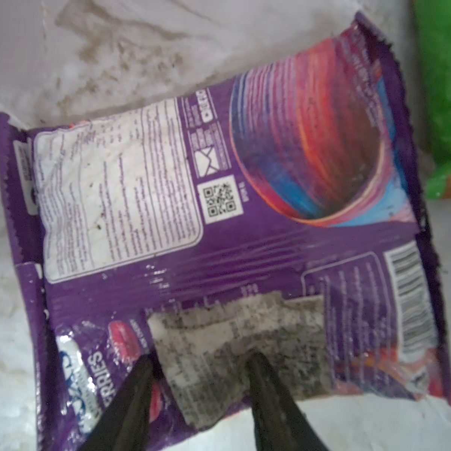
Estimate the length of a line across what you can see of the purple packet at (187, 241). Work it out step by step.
True span ≈ 14.4 cm
Edges: (15, 268), (424, 206)
Apparent span = √((424 - 15)² + (268 - 206)²) = 414 px
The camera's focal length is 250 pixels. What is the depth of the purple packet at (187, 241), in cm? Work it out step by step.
Distance = focal length × true span / apparent span = 250 × 14.4 / 414 = 8.7 cm
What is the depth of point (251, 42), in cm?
11.4
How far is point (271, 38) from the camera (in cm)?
11.4
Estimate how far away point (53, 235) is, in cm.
9.5
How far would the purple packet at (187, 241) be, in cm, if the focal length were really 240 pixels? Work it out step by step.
Distance = focal length × true span / apparent span = 240 × 14.4 / 414 = 8.3 cm
